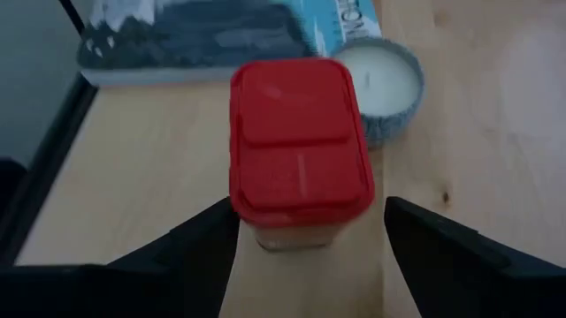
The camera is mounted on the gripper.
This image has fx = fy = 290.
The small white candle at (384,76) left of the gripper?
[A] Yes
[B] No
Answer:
B
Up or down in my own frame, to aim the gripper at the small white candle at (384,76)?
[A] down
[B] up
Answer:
B
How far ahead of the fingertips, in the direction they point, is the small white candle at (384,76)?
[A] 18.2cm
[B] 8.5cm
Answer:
B
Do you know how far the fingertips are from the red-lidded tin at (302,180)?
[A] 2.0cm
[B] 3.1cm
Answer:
A
